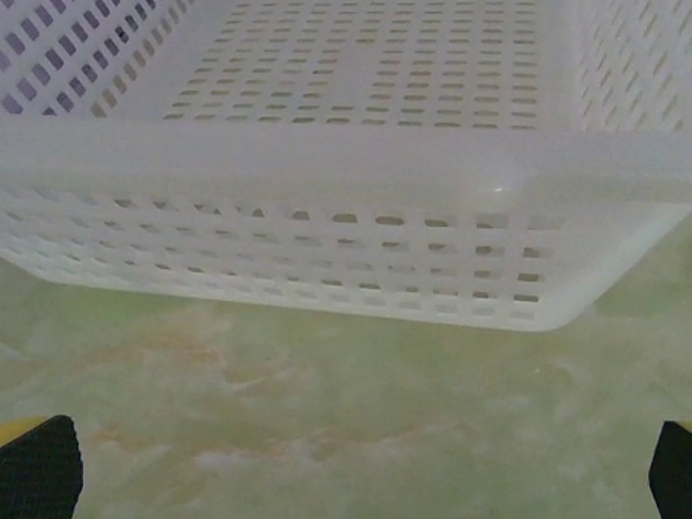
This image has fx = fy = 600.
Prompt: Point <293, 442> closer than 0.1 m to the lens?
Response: no

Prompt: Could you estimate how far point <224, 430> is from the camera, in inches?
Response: Roughly 7.1 in from the viewpoint.

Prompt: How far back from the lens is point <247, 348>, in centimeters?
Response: It's roughly 19.8 cm from the lens.

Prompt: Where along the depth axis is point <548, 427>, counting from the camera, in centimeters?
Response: Roughly 16.9 cm.

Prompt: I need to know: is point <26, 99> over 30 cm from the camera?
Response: no

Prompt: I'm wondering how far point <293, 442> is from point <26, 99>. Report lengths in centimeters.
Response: 16.6 cm or so.

